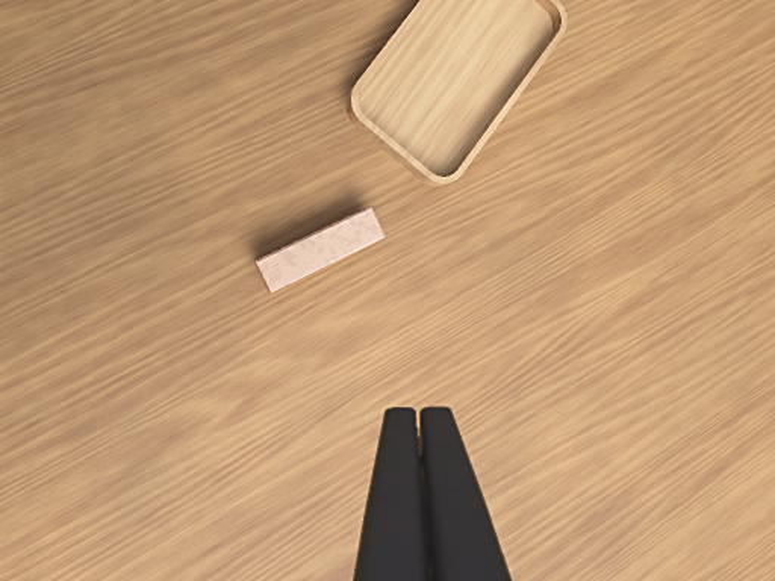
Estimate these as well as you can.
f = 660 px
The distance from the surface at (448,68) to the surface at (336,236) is 9.4 centimeters.
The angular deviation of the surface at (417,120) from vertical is 90°.
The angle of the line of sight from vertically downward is 15°.
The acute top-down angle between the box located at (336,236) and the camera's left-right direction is 26°.
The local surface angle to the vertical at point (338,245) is 90°.
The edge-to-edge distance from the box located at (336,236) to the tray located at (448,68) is 2.6 centimeters.
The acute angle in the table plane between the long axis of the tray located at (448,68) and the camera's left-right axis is 53°.
